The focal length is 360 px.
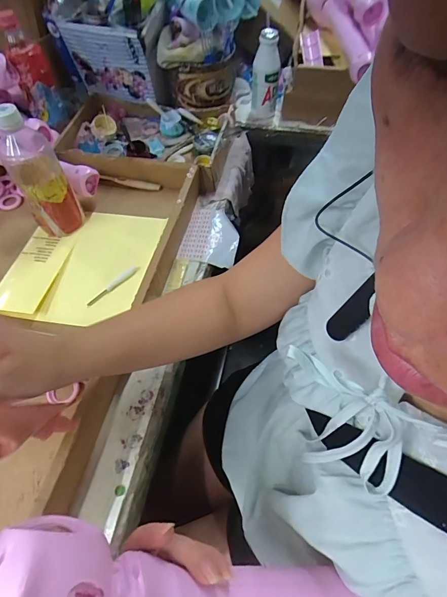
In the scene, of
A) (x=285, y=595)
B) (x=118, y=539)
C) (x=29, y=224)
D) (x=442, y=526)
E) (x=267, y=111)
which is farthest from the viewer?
(x=267, y=111)

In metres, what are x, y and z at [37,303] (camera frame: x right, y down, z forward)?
(-0.256, 0.007, 0.500)

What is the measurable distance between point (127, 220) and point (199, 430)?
363 mm

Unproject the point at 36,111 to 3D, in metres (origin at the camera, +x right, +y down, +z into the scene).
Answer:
(-0.331, -0.331, 0.644)

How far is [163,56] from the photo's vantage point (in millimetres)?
647

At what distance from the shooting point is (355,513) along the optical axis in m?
0.25

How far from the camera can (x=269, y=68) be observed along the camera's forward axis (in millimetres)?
679

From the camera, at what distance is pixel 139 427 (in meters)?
0.42

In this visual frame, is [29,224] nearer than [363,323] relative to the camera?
No

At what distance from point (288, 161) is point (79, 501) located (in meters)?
0.94

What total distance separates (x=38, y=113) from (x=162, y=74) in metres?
0.24

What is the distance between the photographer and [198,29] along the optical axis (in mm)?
638

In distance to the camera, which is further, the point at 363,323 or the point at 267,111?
the point at 267,111

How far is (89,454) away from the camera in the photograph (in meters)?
0.40

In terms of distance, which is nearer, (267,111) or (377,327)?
(377,327)

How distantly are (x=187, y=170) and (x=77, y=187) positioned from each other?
0.583 feet

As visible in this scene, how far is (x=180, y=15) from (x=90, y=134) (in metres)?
0.26

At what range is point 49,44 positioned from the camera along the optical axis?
0.66 m

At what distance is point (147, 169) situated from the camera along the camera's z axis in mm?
620

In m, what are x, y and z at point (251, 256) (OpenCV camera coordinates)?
(0.030, -0.045, 0.387)

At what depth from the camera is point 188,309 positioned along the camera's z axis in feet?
1.22

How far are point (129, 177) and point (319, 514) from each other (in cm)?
57.0

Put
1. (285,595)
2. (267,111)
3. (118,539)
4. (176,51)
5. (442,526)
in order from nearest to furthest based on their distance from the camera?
(442,526), (285,595), (118,539), (176,51), (267,111)
